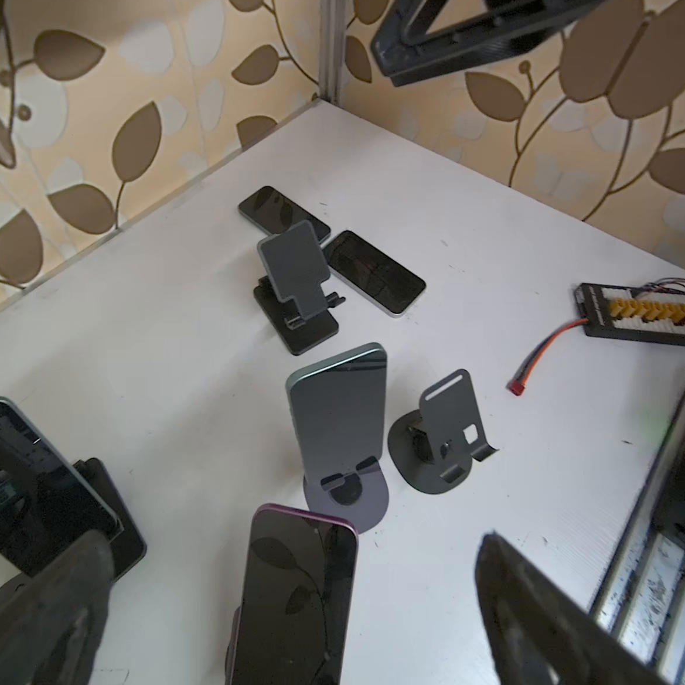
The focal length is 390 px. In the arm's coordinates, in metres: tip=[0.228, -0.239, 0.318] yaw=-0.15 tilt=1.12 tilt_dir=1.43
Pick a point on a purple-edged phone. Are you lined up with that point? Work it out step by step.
Purple-edged phone: at (289, 640)
Where the gripper would land if lowered vertically: (300, 613)
Offset right in the image ≈ -0.007 m
Offset up in the image ≈ -0.013 m
Image right, in the arm's axes = (cos(yaw), sin(yaw)) = (cos(-0.15), sin(-0.15)) = (0.989, -0.149)
Image up, in the arm's axes = (-sin(yaw), cos(yaw)) = (0.149, 0.989)
Move = offset right × image right + offset up × image up = -0.007 × (0.989, -0.149) + (-0.013) × (0.149, 0.989) = (-0.009, -0.012) m
New position = tip + move = (0.228, -0.239) + (-0.009, -0.012) = (0.219, -0.251) m
Distance to move = √((-0.009)² + (-0.012)²) = 0.015 m
Lined up (within 0.02 m)? 0.015 < 0.02, so yes
